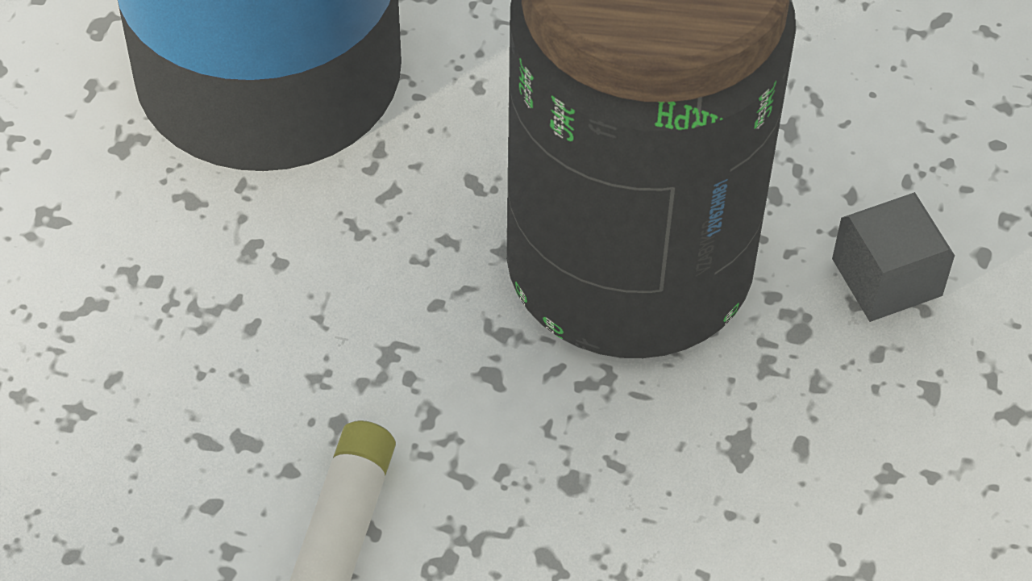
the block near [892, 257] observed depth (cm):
58.9
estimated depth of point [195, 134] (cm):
62.2
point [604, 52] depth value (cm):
49.7
